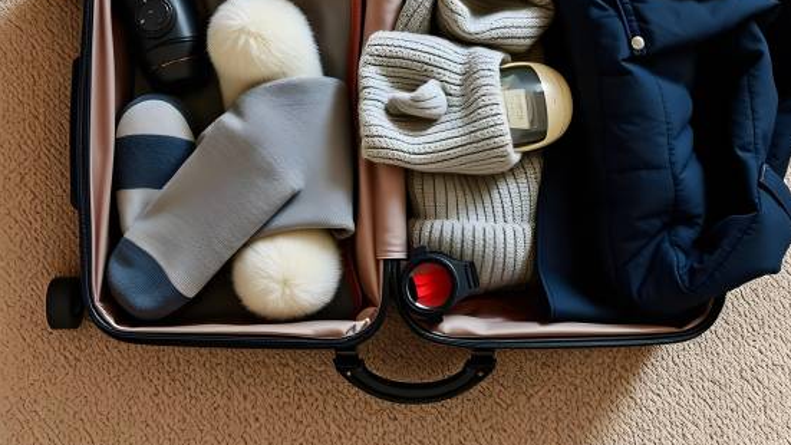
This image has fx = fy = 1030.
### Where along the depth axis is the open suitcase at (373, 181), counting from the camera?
105.2 cm

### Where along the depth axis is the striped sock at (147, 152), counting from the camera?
106.5 cm

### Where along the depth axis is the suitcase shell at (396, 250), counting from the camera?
102.9 cm

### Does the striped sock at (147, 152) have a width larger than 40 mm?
Yes

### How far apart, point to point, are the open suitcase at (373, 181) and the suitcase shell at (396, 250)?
7.5 cm

